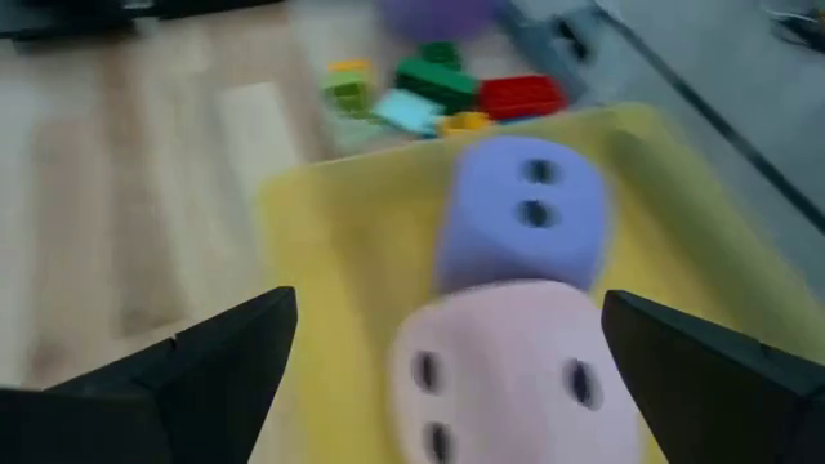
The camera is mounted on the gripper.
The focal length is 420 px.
I'm aiming for the pink die at <511, 397>: left or right from here? Answer: Right
how far from the purple die at <525, 226> are the gripper tips right now Answer: About 10.0 cm
How far in the gripper's pointing direction does the pink die at <511, 397> lie beyond the fingertips? Answer: About 2.4 cm
